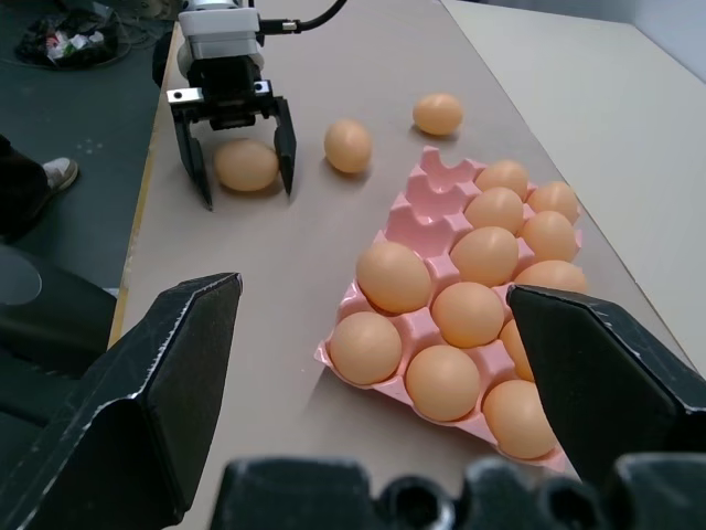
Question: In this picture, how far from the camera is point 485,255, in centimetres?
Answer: About 27.8 centimetres

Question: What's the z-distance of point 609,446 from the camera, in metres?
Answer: About 0.068 metres

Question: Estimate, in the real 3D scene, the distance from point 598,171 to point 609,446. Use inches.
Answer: About 18.2 inches

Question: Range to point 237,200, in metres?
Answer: About 0.335 metres

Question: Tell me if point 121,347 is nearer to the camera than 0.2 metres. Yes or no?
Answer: Yes

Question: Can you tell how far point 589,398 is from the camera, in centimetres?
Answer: About 7.3 centimetres

